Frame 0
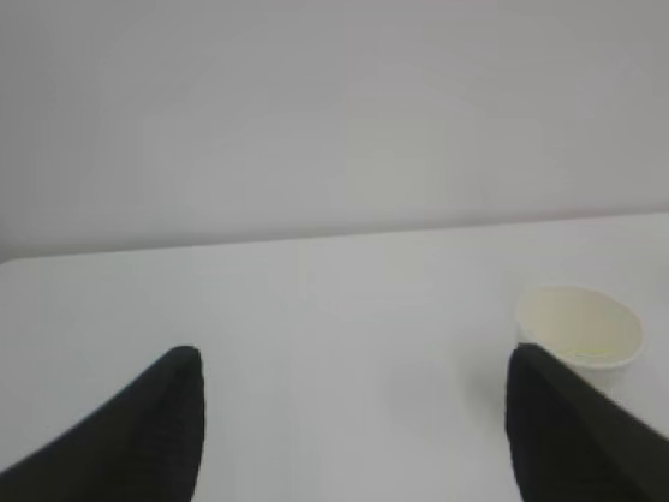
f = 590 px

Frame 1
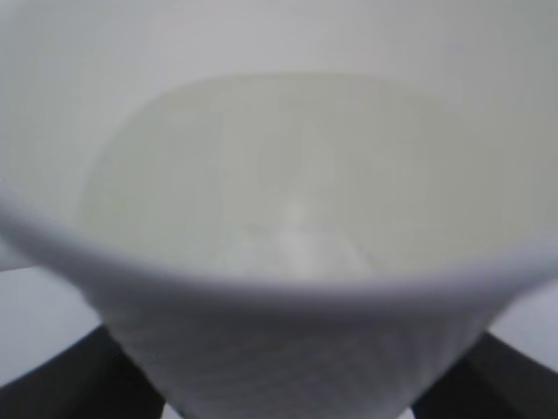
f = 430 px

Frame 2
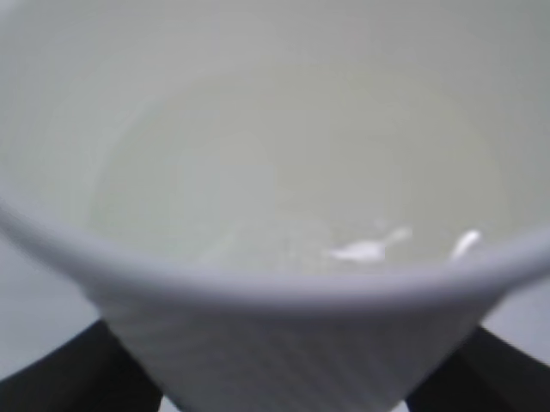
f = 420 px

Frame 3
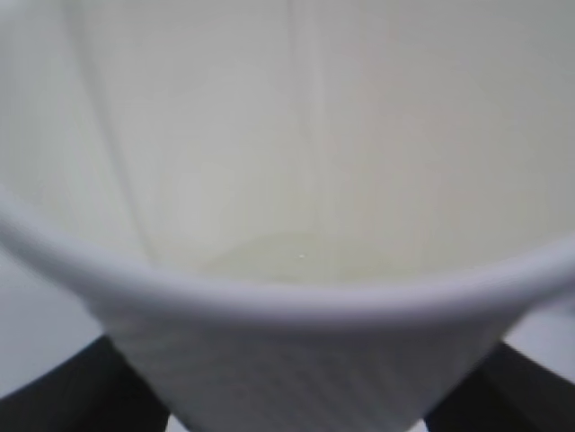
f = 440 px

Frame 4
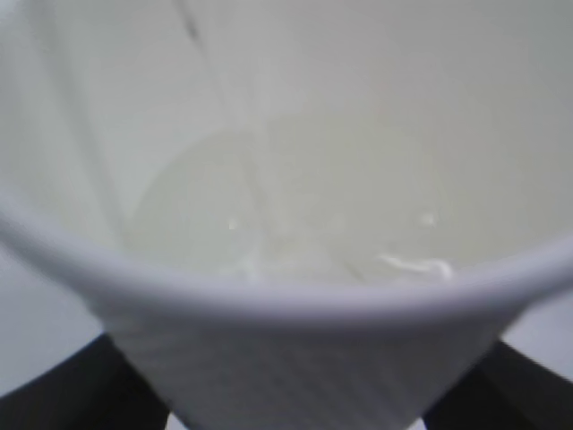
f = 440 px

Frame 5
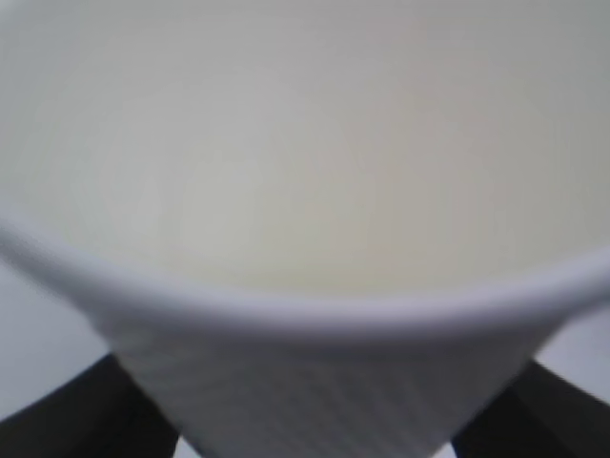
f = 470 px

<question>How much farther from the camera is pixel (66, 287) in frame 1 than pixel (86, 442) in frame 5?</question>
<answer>216 mm</answer>
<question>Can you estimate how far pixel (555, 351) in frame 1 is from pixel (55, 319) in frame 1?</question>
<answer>296 mm</answer>
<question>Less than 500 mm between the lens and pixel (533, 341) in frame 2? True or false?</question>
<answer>true</answer>
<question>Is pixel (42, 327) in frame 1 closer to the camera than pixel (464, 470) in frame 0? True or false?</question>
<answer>true</answer>
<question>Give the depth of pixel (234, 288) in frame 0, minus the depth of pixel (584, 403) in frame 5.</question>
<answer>567 mm</answer>
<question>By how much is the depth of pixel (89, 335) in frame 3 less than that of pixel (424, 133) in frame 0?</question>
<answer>310 mm</answer>
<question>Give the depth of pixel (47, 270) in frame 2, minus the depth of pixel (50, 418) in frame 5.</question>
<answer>312 mm</answer>
